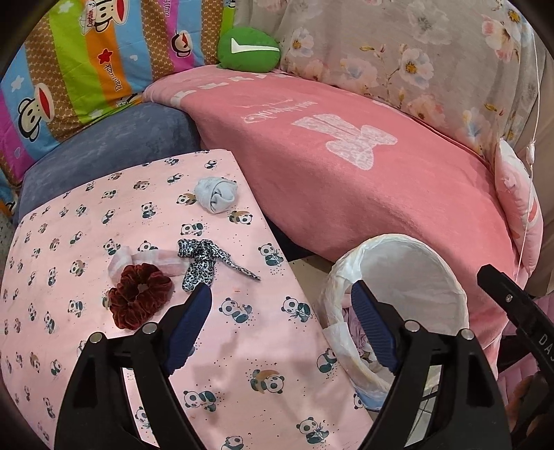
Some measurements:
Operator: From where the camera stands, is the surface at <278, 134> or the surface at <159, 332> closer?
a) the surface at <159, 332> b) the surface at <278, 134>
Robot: a) the surface at <159, 332>
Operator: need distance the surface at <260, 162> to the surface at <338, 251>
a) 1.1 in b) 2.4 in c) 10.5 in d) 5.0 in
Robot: c) 10.5 in
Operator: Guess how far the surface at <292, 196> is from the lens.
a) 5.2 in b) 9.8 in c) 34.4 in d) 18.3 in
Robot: d) 18.3 in
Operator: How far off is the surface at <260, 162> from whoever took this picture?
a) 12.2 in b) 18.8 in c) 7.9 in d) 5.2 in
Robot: b) 18.8 in
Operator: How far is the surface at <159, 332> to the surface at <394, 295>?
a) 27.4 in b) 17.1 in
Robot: b) 17.1 in
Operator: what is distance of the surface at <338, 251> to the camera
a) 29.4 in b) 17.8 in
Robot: b) 17.8 in
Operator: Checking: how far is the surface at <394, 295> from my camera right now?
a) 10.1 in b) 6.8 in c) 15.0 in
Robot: c) 15.0 in
